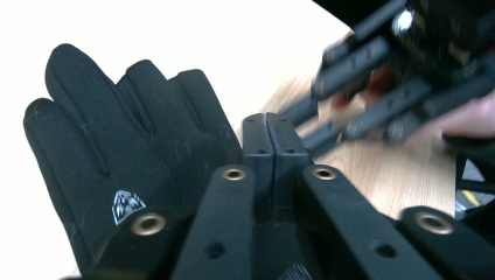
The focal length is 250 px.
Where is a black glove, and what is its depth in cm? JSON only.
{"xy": [133, 139], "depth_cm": 16.7}
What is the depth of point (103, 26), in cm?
20.4
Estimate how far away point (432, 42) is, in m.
0.139
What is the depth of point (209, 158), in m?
0.178
